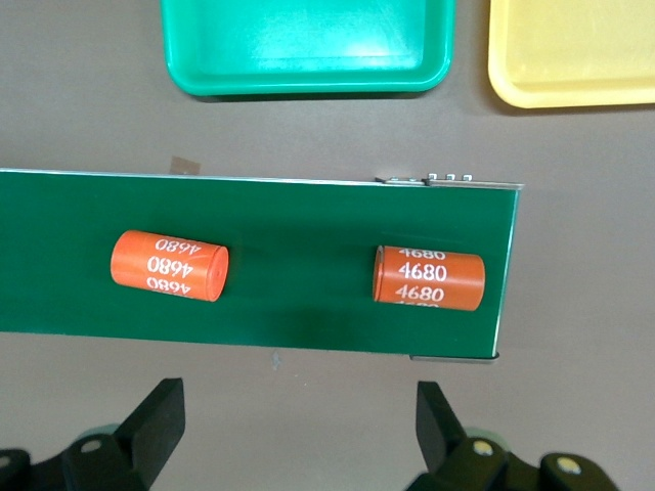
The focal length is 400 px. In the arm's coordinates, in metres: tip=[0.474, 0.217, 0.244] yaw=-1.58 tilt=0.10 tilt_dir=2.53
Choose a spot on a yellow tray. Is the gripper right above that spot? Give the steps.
Yellow tray: pixel (560, 53)
Spot straight below the gripper: (326, 276)
Offset right in the image ≈ 0.210 m
Offset up in the image ≈ 0.191 m
Image right, in the arm's axes = (cos(yaw), sin(yaw)) = (cos(-1.58), sin(-1.58)) = (-0.009, -1.000)
Image up, in the arm's axes = (-sin(yaw), cos(yaw)) = (1.000, -0.009)
Move = offset right × image right + offset up × image up = 0.210 × (-0.009, -1.000) + 0.191 × (1.000, -0.009) = (0.189, -0.212) m
Goal = tip + move = (0.474, 0.217) + (0.189, -0.212) = (0.663, 0.005) m
Length of the move = √(0.189² + (-0.212)²) = 0.284 m
Lined up (within 0.02 m)? 0.284 ≥ 0.02, so no
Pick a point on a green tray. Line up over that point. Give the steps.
Green tray: pixel (301, 239)
Spot straight below the gripper: (326, 276)
Offset right in the image ≈ -0.021 m
Offset up in the image ≈ 0.032 m
Image right, in the arm's axes = (cos(yaw), sin(yaw)) = (cos(-1.58), sin(-1.58)) = (-0.009, -1.000)
Image up, in the arm's axes = (-sin(yaw), cos(yaw)) = (1.000, -0.009)
Move = offset right × image right + offset up × image up = -0.021 × (-0.009, -1.000) + 0.032 × (1.000, -0.009) = (0.032, 0.021) m
Goal = tip + move = (0.474, 0.217) + (0.032, 0.021) = (0.506, 0.238) m
Length of the move = √(0.032² + 0.021²) = 0.038 m
Lined up already (within 0.02 m)? 0.038 ≥ 0.02, so no
